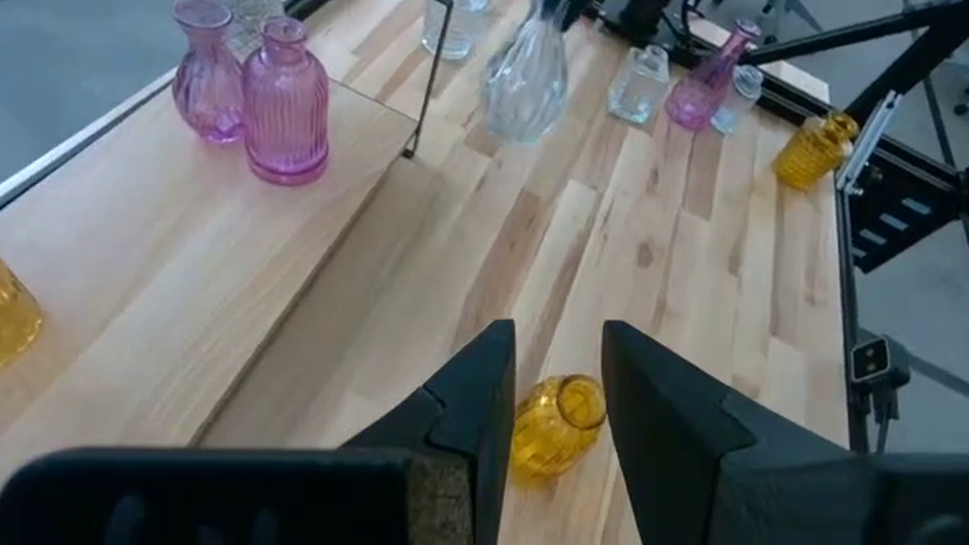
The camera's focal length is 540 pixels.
Would the left-right distance between the yellow vase at (559, 421) and the pink vase at (287, 81) start shrinking if the yellow vase at (559, 421) rolled toward the left of the picture? Format: JSON
Answer: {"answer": "yes"}
Should the operator aim the camera further right or left to frame the pink vase at (287, 81) in the middle? Format: JSON
Answer: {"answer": "left"}
